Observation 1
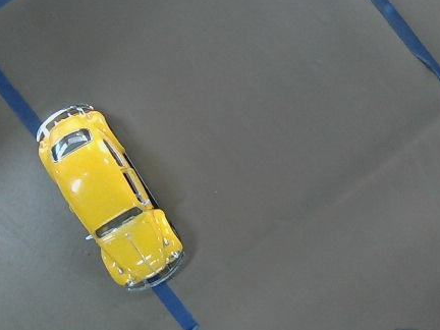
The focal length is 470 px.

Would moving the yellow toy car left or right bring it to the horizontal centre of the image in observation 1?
right

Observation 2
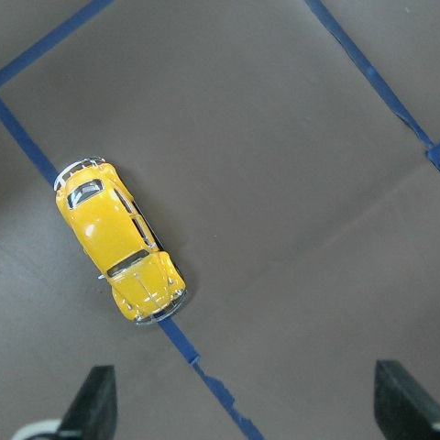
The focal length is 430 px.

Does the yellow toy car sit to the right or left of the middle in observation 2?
left

